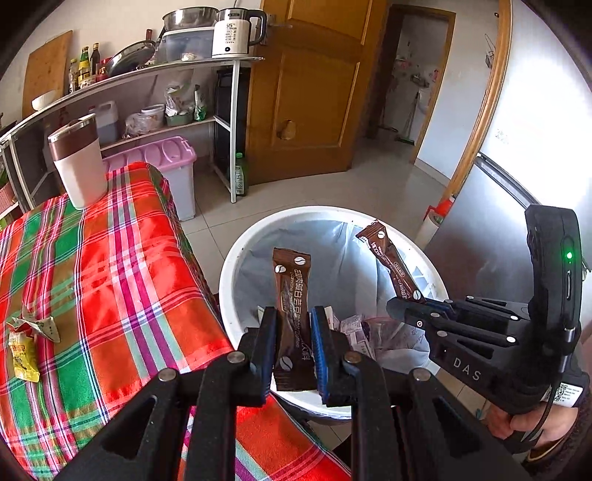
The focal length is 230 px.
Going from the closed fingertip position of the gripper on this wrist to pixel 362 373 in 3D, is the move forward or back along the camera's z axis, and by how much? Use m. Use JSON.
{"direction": "back", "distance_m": 0.061}

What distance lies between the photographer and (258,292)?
261 mm

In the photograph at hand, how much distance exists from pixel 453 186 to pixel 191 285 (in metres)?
1.203

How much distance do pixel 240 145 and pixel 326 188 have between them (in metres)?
0.579

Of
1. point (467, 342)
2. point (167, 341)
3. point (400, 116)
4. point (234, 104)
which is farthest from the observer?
point (400, 116)

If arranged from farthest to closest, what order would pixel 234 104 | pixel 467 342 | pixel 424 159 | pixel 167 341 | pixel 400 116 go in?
pixel 400 116
pixel 424 159
pixel 234 104
pixel 167 341
pixel 467 342

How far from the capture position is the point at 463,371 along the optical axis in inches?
3.31

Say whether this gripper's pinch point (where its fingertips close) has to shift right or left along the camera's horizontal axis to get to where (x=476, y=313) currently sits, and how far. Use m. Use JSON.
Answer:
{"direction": "right", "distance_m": 0.142}

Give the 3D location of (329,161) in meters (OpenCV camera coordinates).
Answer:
(0.243, -0.623, 1.415)

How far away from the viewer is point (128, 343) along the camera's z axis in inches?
5.48

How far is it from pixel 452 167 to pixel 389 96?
131.0 centimetres

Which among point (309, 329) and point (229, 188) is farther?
point (229, 188)

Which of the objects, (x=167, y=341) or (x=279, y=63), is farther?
(x=279, y=63)

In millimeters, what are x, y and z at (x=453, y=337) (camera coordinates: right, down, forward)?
(94, 48, 102)

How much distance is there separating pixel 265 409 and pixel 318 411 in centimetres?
3.6

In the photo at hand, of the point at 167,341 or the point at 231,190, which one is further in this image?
the point at 231,190

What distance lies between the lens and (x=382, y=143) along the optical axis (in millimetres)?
2455

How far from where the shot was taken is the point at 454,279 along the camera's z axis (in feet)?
1.955

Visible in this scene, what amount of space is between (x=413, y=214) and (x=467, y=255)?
0.891 metres

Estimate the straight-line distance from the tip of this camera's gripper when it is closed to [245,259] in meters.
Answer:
0.114

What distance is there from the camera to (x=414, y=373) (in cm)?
6.5

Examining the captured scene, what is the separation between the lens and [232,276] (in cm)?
19.7

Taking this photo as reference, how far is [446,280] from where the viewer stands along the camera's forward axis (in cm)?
62.5

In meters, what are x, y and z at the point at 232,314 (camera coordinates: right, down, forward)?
(-0.047, 0.047, 0.171)

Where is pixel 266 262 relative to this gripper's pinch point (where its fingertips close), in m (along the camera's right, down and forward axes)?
(-0.030, -0.025, 0.138)

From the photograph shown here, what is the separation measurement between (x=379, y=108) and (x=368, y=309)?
2.864 metres

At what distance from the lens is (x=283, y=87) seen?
915mm
